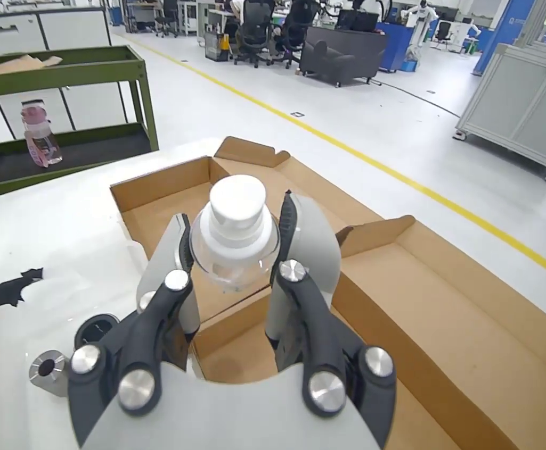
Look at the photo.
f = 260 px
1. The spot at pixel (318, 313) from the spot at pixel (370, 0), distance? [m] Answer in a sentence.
I'd say 4.27 m.
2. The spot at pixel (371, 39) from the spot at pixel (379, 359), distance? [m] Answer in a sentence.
I'd say 4.07 m.
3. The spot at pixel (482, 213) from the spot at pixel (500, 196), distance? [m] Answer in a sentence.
I'd say 0.36 m.
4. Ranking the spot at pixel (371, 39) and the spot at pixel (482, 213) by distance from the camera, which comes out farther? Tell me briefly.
Looks like the spot at pixel (371, 39).
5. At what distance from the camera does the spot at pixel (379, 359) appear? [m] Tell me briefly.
About 0.07 m from the camera.
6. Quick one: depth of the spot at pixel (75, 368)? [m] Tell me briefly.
Roughly 0.06 m from the viewpoint.
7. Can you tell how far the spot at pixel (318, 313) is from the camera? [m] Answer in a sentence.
The spot at pixel (318, 313) sits about 0.08 m away.
